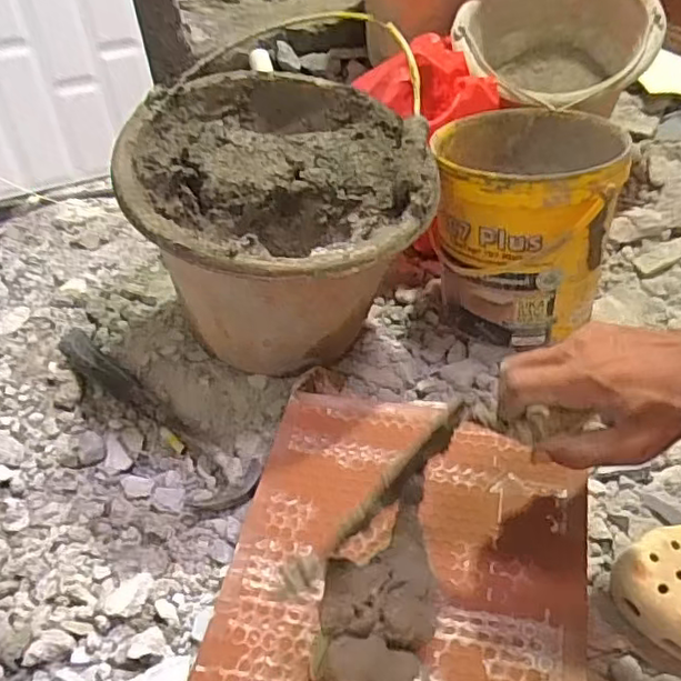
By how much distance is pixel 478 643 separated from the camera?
0.425 metres

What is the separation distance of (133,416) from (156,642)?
22.0 cm

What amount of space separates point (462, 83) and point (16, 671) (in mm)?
697

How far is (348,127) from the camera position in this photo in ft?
2.150

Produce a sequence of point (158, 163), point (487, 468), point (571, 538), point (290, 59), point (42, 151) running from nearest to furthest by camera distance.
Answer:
point (571, 538) → point (487, 468) → point (158, 163) → point (42, 151) → point (290, 59)

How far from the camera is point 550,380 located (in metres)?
0.393

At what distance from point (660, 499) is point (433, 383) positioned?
0.233 m

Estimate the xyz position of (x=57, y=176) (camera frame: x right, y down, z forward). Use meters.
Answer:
(-0.361, -0.209, 0.876)

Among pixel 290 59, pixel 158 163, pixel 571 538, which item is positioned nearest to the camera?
pixel 571 538

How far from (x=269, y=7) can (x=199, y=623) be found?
1014 millimetres

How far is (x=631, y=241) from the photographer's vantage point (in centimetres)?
79.3

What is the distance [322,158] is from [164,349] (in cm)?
24.5

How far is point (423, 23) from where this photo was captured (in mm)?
1061

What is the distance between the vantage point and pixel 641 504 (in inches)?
22.47

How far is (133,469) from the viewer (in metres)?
0.617

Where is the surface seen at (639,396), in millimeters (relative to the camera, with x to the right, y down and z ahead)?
(174, 32, 379)

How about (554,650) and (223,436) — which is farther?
(223,436)

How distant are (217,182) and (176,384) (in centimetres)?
19.7

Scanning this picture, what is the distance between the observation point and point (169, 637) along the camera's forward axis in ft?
1.651

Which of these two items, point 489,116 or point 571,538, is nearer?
point 571,538

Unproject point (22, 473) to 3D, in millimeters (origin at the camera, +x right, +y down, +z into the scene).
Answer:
(-294, 124, 624)

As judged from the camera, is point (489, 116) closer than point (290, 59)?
Yes

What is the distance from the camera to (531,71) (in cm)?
90.7
